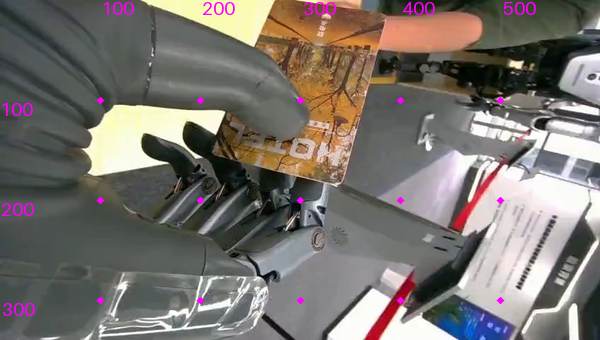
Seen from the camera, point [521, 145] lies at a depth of 9 feet.
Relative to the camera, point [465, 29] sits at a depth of 2 feet.
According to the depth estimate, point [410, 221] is 4 feet from the camera.
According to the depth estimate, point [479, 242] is 4 feet from the camera.
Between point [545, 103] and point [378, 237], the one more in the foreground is point [378, 237].
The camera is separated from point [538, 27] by 2 feet.
